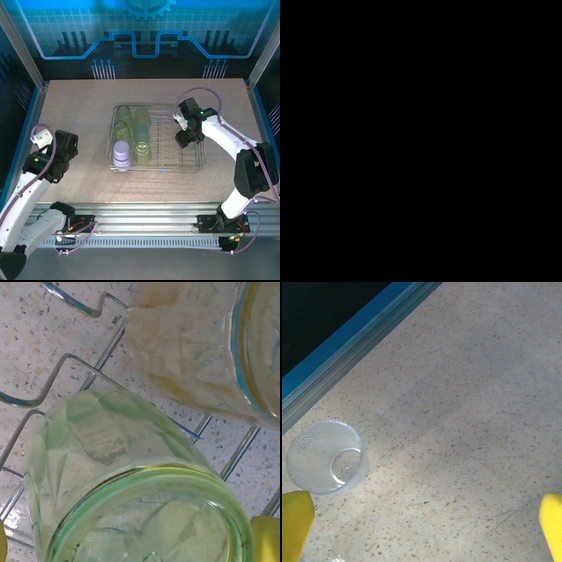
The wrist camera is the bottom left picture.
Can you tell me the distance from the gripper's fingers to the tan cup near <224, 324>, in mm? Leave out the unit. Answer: 64
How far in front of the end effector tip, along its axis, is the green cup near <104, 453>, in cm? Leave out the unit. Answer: 0.7
